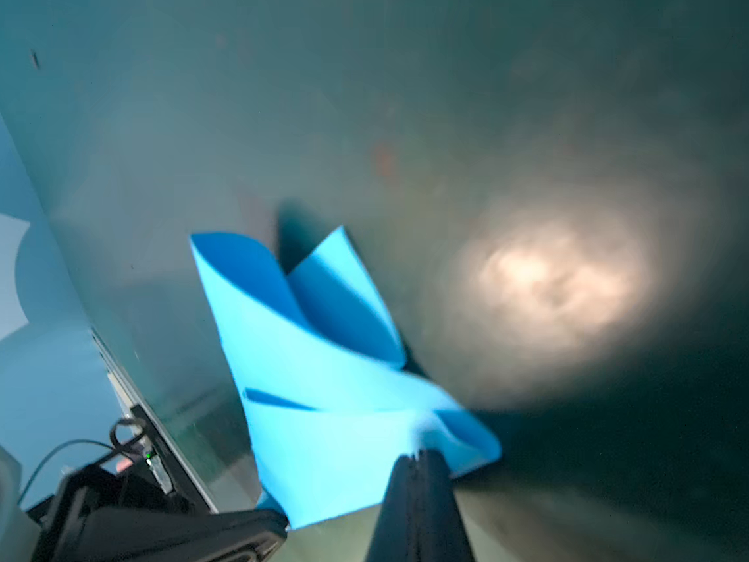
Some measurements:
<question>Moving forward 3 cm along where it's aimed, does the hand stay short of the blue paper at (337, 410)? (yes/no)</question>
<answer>no</answer>
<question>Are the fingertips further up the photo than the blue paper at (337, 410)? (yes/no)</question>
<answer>no</answer>
